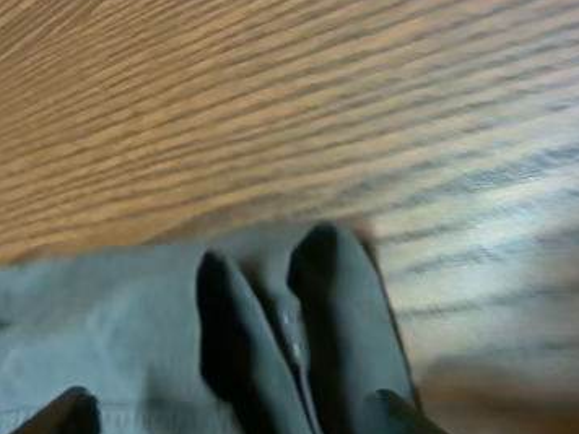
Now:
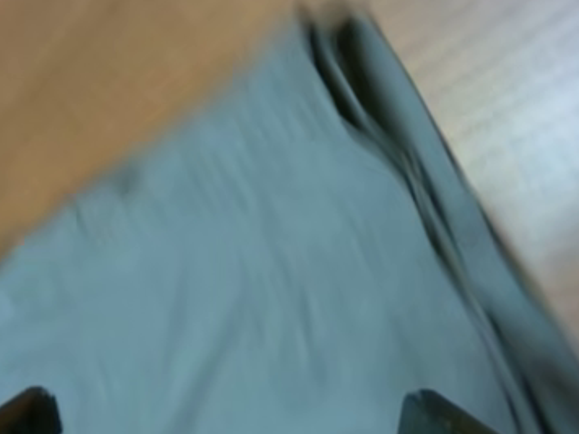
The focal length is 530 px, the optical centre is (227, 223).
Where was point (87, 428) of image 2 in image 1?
out of view
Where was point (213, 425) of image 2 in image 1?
out of view
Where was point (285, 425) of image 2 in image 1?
out of view
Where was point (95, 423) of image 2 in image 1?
out of view
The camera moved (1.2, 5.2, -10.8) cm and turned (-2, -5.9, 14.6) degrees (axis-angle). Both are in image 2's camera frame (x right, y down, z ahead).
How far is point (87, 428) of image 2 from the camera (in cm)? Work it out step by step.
Same point in image 1: out of view, so can't triangulate
Estimated depth: about 36.7 cm
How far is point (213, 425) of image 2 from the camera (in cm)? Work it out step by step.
Same point in image 1: out of view, so can't triangulate
Estimated depth: about 28.9 cm
